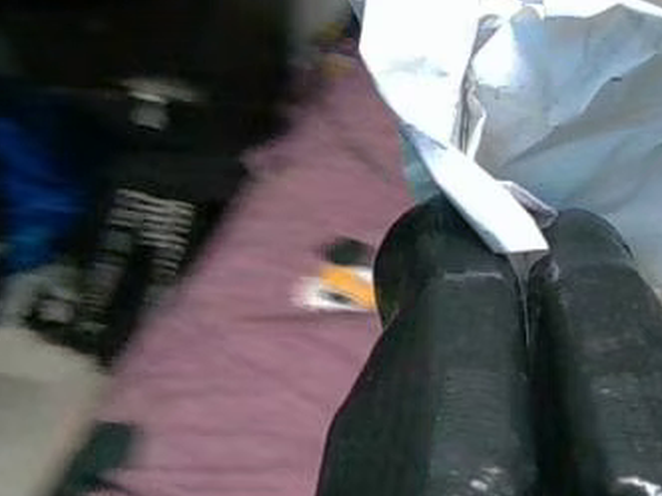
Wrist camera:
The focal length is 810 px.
Which of the point at 110,471 and the point at 501,126 is at the front, depth-wise?
The point at 501,126.

I need the actual distance from the point at 357,285 to the crumpled white paper near 645,146, not the on-screen one.
672 mm.

Give me the depth of the crumpled white paper near 645,146.
106 mm.

which one closer to camera, the point at 357,285 or the point at 597,0?
The point at 597,0.

Can you tell how far the point at 613,337 is from the camera?
65 mm.

In terms of distance from the camera, does the point at 569,269 exceed the point at 224,379?
Nope.

How much is the distance from the point at 569,269 to the point at 110,471?
544 mm.

